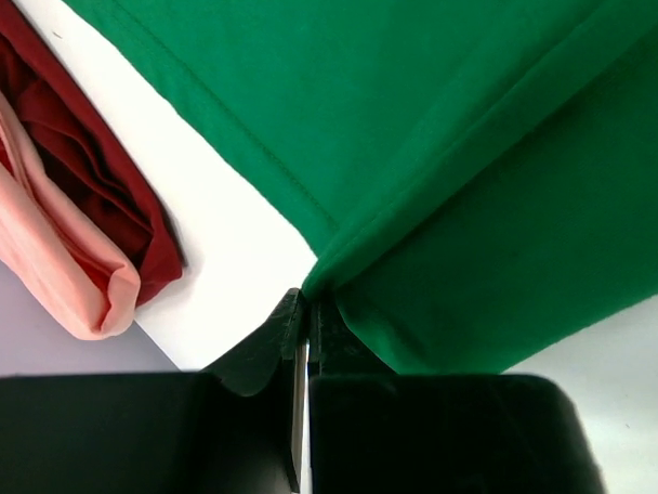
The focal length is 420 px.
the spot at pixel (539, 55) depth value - 8 centimetres.
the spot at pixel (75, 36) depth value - 20 centimetres.
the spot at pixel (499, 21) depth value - 9 centimetres.
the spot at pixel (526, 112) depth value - 9 centimetres.
